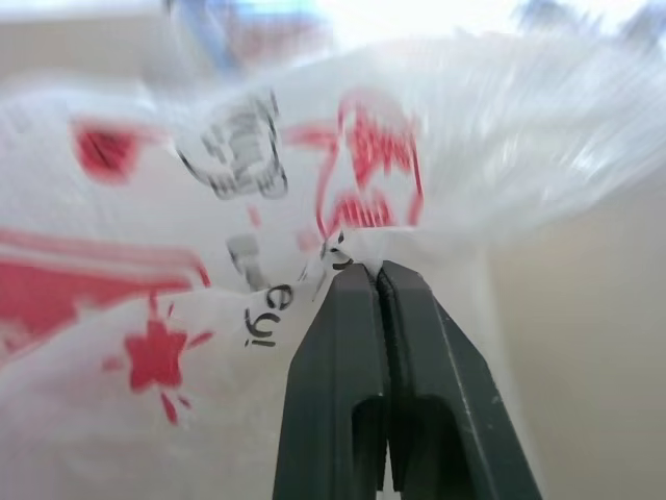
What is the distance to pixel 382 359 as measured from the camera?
0.210 feet

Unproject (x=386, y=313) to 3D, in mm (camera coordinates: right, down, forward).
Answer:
(10, 11, 75)

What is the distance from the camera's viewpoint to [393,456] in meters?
0.07

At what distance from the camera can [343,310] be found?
0.236ft

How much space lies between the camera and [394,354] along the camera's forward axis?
0.07m

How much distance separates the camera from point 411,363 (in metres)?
0.06

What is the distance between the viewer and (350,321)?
6.9 centimetres

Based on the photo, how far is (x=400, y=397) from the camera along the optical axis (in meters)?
0.06

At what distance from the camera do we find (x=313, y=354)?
66 millimetres

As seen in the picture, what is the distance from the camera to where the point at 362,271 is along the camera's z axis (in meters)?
0.09

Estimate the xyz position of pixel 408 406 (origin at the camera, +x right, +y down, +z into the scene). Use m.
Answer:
(0.011, 0.023, 0.060)

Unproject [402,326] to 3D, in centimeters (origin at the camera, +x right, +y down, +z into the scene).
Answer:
(1.2, 1.3, 6.9)
